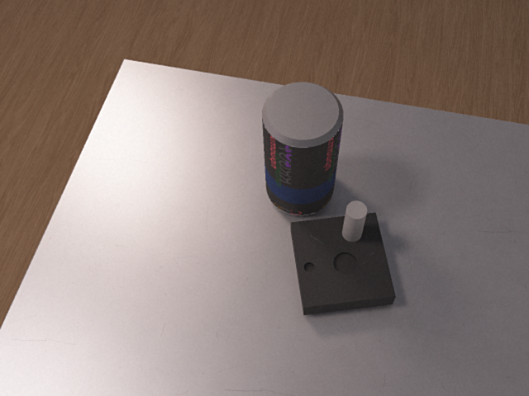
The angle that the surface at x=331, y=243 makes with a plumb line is 90°.
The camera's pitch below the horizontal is 60°.
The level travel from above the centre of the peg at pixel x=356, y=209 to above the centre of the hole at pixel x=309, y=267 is 5.1 cm.
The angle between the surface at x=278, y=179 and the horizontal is 90°.
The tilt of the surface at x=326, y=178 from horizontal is 90°.
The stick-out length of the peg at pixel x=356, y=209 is 4.4 cm.
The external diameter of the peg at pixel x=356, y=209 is 1.7 cm.
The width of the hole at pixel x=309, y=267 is 0.9 cm.
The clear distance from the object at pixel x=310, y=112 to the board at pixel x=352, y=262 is 1.3 cm.
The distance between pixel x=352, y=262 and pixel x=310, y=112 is 14.1 cm.
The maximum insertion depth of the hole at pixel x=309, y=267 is 0.4 cm.
